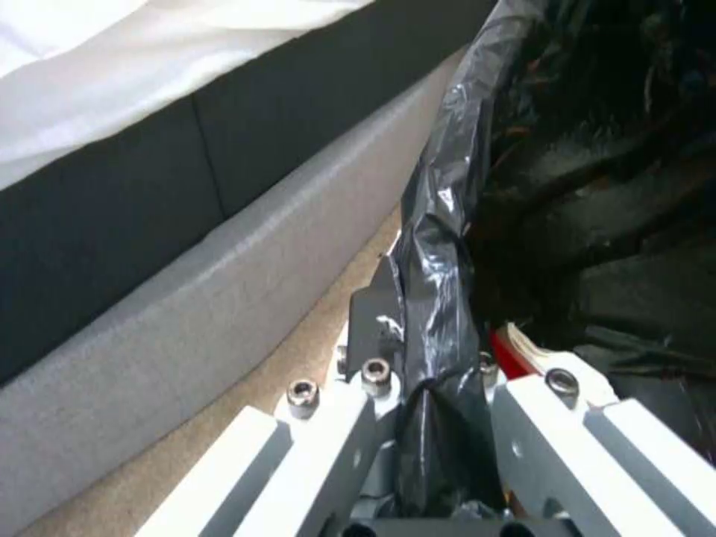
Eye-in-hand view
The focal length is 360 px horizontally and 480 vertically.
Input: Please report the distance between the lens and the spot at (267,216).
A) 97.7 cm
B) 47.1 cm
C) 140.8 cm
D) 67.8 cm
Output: B)
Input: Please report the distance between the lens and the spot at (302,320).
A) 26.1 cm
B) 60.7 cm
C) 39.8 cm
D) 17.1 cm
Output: B)
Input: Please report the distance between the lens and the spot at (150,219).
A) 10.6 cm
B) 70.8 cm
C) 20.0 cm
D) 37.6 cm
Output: D)
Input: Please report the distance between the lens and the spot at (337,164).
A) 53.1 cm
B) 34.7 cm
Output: A)
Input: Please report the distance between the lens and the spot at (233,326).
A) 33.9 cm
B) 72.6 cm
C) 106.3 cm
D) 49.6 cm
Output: D)
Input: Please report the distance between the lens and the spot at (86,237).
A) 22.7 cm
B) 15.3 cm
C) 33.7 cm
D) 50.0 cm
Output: C)
